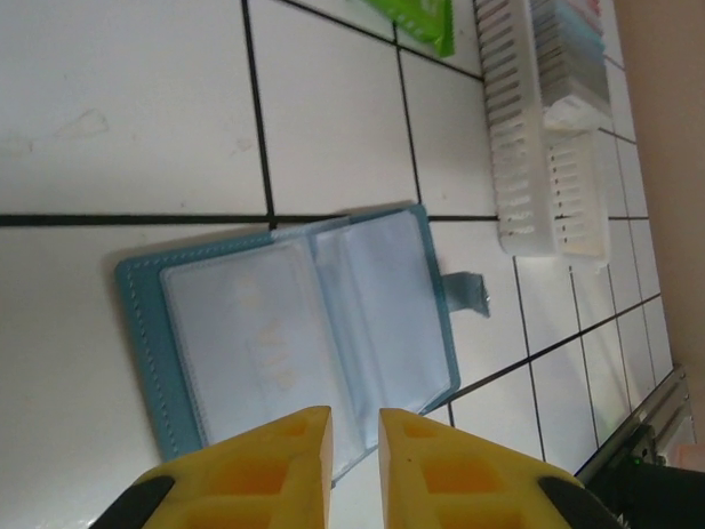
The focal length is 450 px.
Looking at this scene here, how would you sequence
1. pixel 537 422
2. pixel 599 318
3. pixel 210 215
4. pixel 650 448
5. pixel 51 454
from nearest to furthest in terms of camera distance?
pixel 51 454
pixel 210 215
pixel 537 422
pixel 599 318
pixel 650 448

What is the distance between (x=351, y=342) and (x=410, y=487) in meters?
0.141

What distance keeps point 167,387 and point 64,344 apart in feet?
0.108

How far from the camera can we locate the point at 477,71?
1.035 feet

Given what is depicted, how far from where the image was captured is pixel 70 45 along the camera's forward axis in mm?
137

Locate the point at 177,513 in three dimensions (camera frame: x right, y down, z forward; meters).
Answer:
(-0.022, 0.031, 0.056)

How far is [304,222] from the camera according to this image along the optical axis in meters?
0.193

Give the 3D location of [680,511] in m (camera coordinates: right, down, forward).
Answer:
(0.251, 0.189, 0.346)

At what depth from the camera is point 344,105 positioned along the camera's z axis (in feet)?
0.717

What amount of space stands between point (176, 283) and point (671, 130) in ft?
2.245

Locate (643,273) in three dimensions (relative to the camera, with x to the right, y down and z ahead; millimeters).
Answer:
(352, 11, 546)

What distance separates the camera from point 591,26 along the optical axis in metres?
0.319

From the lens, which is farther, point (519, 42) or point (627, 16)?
point (627, 16)

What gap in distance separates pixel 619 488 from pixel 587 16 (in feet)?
1.220

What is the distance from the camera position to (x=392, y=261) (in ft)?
0.695

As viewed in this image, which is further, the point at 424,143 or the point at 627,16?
the point at 627,16

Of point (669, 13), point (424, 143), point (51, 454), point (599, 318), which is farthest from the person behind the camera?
point (669, 13)

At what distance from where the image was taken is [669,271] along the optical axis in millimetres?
610

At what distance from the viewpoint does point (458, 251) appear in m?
0.271

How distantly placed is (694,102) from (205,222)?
0.677 m

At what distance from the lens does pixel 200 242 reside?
0.159 metres

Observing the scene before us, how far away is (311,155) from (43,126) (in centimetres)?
10.1

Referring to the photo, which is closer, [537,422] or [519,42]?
[519,42]
